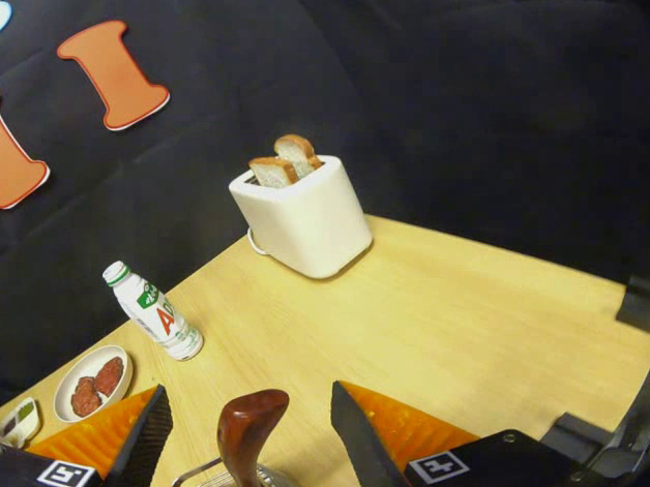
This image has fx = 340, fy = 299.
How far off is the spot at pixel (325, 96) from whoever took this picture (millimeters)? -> 812 mm
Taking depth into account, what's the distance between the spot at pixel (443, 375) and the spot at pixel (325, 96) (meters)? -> 0.796 m
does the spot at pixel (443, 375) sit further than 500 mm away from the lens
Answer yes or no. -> No
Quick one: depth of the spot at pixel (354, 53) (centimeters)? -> 70.6 cm
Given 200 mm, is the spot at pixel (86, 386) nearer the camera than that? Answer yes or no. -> No
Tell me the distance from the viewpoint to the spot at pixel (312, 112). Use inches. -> 31.6 in
